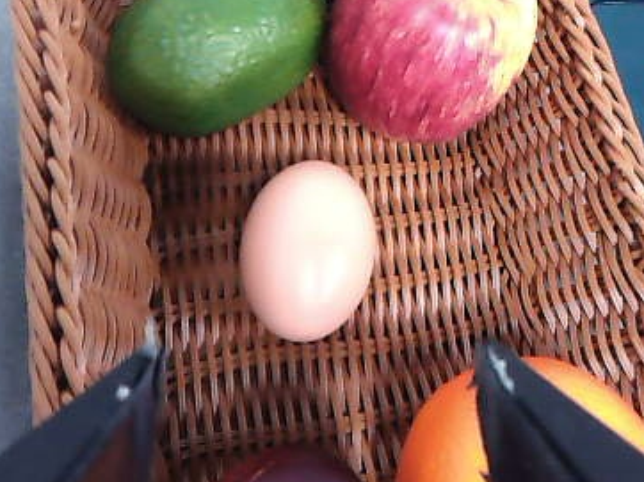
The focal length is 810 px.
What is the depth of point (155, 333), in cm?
25.9
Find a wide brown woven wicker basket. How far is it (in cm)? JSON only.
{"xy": [527, 235], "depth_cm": 29.6}
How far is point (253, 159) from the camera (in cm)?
29.8
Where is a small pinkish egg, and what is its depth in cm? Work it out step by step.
Location: (310, 226)
Opposite edges: (308, 162), (308, 340)
Span in the image = 340 - 162 = 178 px
Actual span ≈ 5.7 cm
Depth = focal length · actual span / span in the image = 810 · 5.7 / 178 = 25.9 cm
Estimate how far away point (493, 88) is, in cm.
27.6
